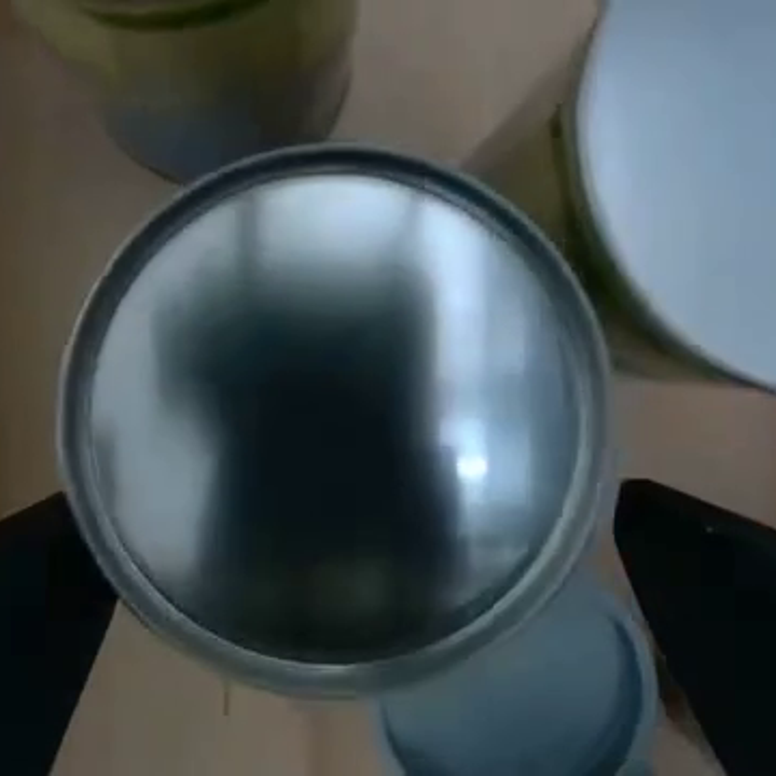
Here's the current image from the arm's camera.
silver-topped can pixel	(333,410)
yellow-green labelled can in view	True
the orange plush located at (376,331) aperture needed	Orange plush not visible
